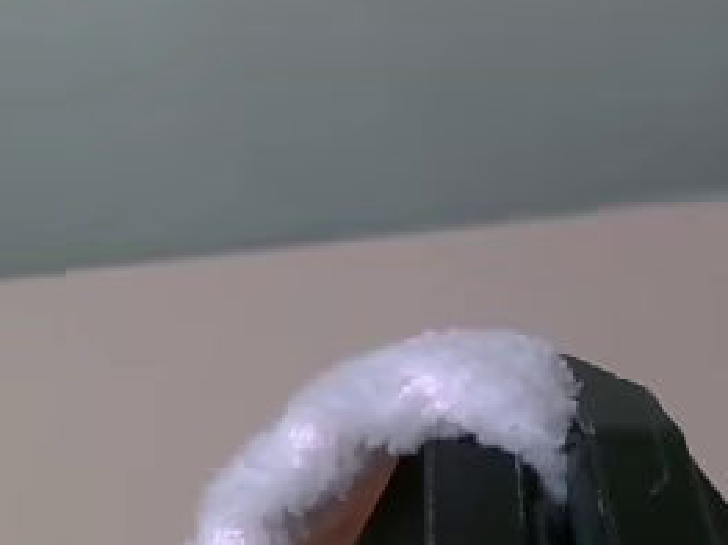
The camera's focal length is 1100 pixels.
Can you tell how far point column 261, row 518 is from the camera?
approx. 85 mm
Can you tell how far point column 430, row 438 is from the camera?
approx. 78 mm
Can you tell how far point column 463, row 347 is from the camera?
approx. 86 mm
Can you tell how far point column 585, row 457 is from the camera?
approx. 74 mm
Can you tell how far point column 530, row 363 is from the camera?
approx. 83 mm
